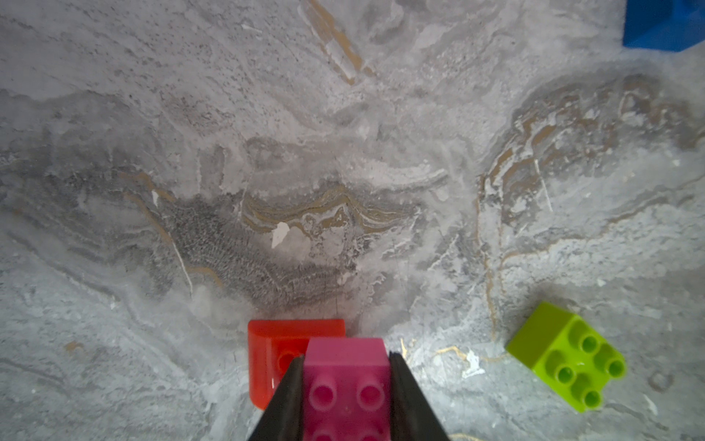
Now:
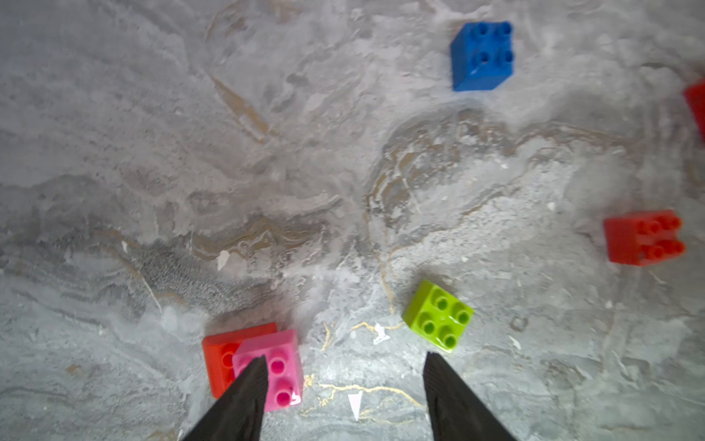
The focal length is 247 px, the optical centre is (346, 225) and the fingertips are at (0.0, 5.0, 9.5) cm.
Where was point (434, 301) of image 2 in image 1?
[576, 337]
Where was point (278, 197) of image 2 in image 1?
[364, 162]
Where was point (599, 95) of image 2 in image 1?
out of view
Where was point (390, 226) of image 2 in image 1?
[508, 223]
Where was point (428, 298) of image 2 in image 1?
[564, 332]
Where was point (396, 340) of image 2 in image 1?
[492, 376]
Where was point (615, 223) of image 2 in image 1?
out of view
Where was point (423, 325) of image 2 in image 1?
[556, 370]
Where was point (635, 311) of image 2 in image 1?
out of view
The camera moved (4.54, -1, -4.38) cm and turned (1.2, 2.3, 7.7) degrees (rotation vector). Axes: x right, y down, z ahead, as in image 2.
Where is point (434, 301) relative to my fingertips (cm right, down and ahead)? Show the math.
In image 1: (576, 337)
Lens distortion: small
Without the rotation = (576, 337) rotated by (-1.2, -2.3, -7.7) degrees = (573, 309)
Shift in x = 573 - 434 = 139 px
Pixels from centre = 573 - 346 = 227 px
Depth = (focal length * move right - pixels from centre * move ahead) / shift = (247 * 4.54 - 227 * (-4.38)) / 139 = (1121.38 - (-994.26)) / 139 = 2115.64 / 139 = 15.2 cm
Right of the camera: about 5.4 cm
Down from the camera: about 4.3 cm
From the fingertips = (right, down, depth) - fingertips = (5.4, 4.3, 15.2) - (0.0, 5.0, 9.5) = (5.4, -0.7, 5.7) cm
Would the fingertips close on that exact spot? no
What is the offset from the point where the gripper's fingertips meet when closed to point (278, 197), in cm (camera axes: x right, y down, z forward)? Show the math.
In image 1: (364, 162)
Lens distortion: small
Without the rotation = (364, 162) rotated by (-1.2, -2.3, -7.7) degrees = (346, 166)
Shift in x = 346 - 278 = 68 px
Pixels from centre = 346 - 346 = 0 px
Depth = (focal length * move right - pixels from centre * move ahead) / shift = (247 * 4.54 - 0 * (-4.38)) / 68 = (1121.38 - 0) / 68 = 1121.38 / 68 = 16.5 cm
Right of the camera: about -4.5 cm
Down from the camera: about -1.7 cm
From the fingertips = (right, down, depth) - fingertips = (-4.5, -1.7, 16.5) - (0.0, 5.0, 9.5) = (-4.5, -6.7, 7.0) cm
Would the fingertips close on that exact spot? no
